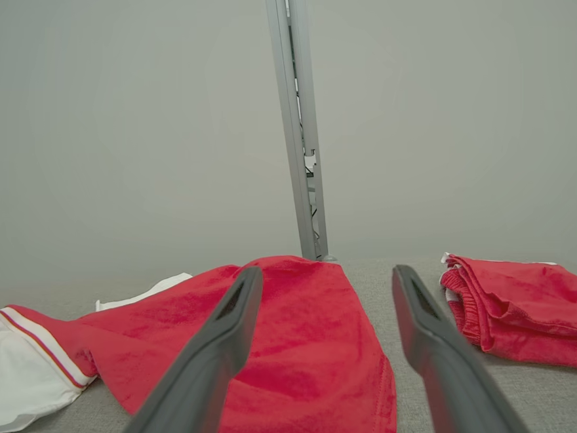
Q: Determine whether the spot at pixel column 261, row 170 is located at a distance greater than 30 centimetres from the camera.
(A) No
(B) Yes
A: (B) Yes
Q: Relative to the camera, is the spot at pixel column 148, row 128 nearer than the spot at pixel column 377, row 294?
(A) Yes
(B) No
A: (B) No
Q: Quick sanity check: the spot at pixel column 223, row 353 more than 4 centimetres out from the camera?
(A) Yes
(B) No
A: (A) Yes
